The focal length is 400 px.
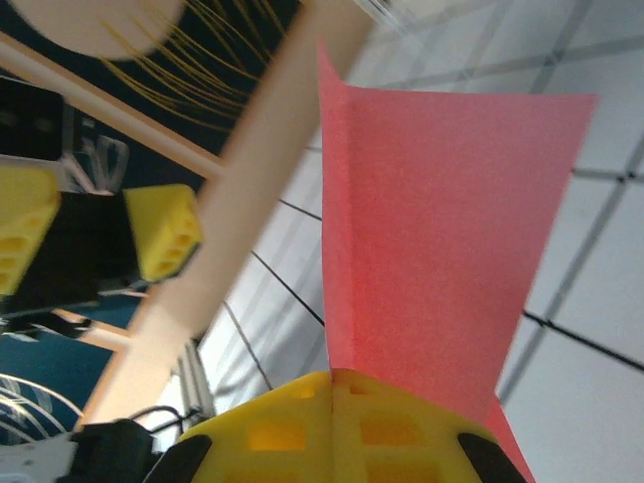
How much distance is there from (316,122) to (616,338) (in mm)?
608

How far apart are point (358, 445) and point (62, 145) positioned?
25.5cm

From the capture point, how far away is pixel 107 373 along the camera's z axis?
0.71 meters

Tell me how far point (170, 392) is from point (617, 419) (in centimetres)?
69.1

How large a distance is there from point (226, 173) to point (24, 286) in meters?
0.52

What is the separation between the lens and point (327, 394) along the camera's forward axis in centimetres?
7.6

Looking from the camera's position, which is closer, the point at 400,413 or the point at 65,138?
the point at 400,413

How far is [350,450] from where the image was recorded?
59 millimetres

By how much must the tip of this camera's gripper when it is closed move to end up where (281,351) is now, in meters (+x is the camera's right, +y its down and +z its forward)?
(-0.050, 0.091, 0.377)

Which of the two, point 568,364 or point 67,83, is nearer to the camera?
point 568,364

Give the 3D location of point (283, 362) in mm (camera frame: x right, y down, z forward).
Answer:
(-44, 135, 458)

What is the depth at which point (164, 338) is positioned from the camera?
73.2 cm

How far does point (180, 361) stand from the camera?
74.0 cm

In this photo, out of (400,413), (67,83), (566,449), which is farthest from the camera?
(67,83)

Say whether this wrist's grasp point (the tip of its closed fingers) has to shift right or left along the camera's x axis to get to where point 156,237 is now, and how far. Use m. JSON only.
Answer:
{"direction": "left", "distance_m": 0.095}

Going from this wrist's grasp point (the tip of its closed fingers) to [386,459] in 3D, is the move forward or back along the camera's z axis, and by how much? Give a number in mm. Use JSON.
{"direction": "back", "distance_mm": 36}

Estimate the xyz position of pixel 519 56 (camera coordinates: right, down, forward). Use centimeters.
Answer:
(17.9, -17.1, 35.5)

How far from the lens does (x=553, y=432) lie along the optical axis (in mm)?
211

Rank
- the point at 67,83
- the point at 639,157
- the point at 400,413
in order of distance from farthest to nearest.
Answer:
the point at 67,83 → the point at 639,157 → the point at 400,413

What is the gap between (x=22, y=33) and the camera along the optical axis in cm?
55.7

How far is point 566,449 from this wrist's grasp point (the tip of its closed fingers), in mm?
181

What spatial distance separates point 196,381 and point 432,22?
2.072ft

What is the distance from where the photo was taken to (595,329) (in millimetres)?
216

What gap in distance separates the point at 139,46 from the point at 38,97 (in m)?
0.46

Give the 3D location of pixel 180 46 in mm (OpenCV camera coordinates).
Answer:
(-227, -320, 634)

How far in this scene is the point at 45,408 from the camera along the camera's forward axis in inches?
26.76

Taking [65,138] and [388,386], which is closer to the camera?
[388,386]
